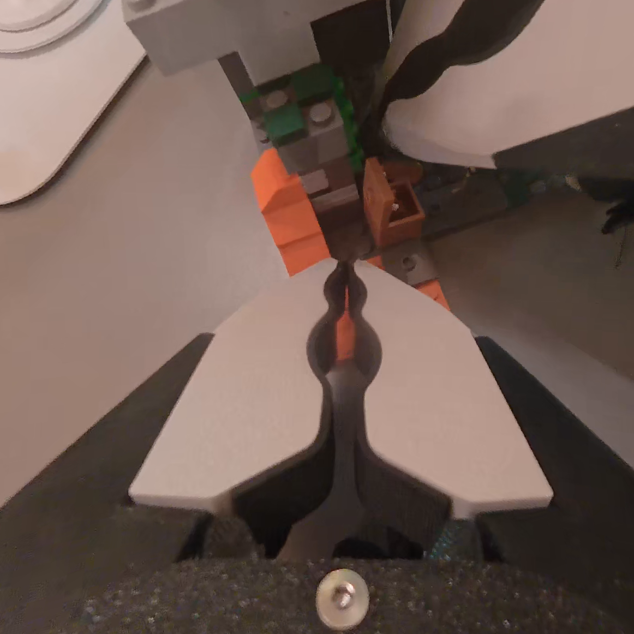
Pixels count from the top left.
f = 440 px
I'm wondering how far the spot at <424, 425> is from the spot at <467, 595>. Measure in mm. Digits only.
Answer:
28
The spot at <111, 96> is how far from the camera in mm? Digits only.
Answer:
209
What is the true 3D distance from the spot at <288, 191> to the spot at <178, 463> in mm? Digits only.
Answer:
77
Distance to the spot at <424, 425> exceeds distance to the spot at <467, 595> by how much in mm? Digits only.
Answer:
24
